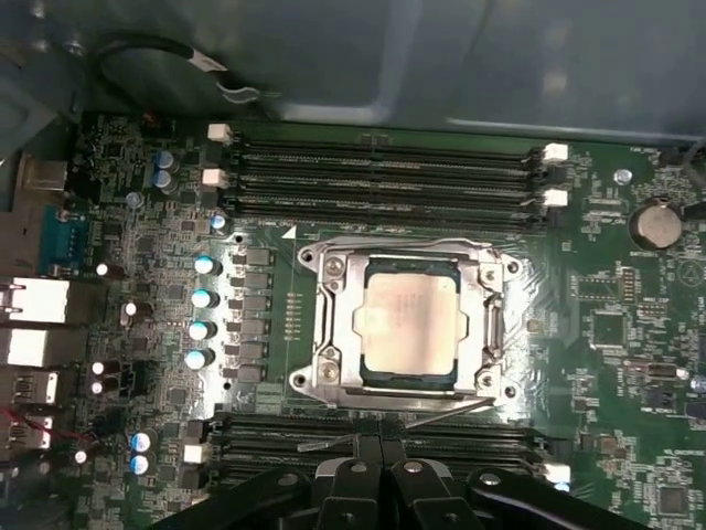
Who is nearer to the camera, the point at (589,286) or the point at (320,72)?
Answer:
point at (320,72)
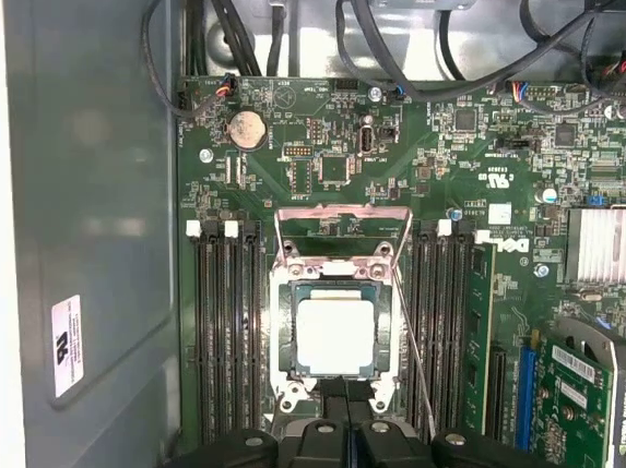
Who is nearer to the camera, the cpu at pixel (333,335) or the point at (105,147)?
Answer:
point at (105,147)
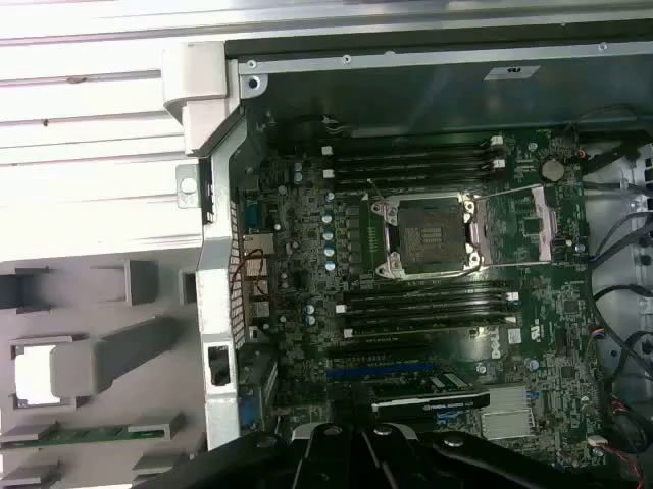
Who is nearer to the camera, the point at (41,427) or the grey fixture at pixel (132,351)?
Answer:
grey fixture at pixel (132,351)
